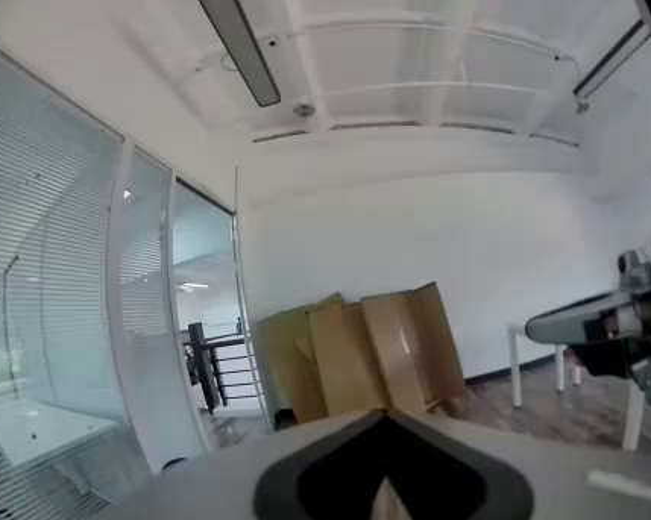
I want to know how far point (363,267) is from the camera.
In camera coordinates, point (363,267) has a depth of 2.25 m.

How much farther away does point (242,172) sit than point (228,194)?
The additional distance from the camera to point (242,172), beyond point (228,194), is 0.36 m.

Depth comparison between point (554,425) and point (292,225): which is farther?
In terms of distance to the camera, between point (554,425) and point (292,225) the larger belongs to point (292,225).

What's the camera's distance to point (298,153)?
Seen from the camera, point (298,153) lies at a depth of 2.80 m.

